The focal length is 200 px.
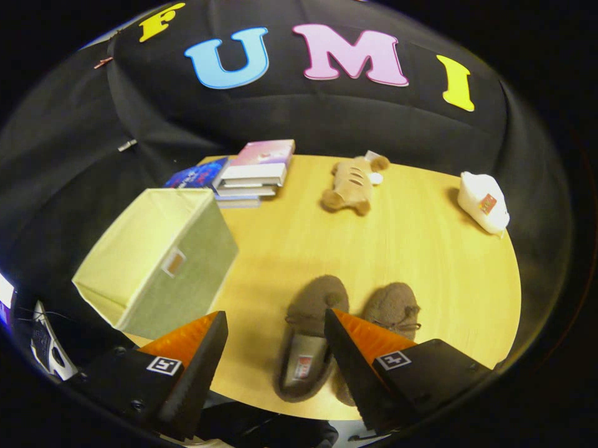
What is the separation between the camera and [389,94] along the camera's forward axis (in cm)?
51.0

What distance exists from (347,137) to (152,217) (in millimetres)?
698

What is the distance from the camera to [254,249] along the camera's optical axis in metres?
0.44

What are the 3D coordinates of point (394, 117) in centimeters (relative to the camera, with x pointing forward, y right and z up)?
(57.0, 34.8, 43.1)

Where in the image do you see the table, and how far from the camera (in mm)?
(370, 248), 401 mm

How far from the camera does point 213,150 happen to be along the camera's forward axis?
2.839 ft

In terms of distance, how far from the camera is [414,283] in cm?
32.6

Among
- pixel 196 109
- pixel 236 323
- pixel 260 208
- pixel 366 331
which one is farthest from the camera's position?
pixel 196 109

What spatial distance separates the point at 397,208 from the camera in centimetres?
47.9

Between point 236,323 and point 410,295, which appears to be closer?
point 410,295

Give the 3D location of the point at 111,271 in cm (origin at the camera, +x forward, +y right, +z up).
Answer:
(27.0, -37.5, -10.7)

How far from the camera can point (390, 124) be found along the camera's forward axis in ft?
1.95

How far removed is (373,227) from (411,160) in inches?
18.48

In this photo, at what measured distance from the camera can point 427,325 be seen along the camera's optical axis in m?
0.26

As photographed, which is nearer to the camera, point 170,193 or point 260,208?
point 170,193

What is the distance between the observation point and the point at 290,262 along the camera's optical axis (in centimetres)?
40.1

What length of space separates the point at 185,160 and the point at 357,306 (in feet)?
3.54

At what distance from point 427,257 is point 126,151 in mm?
1291
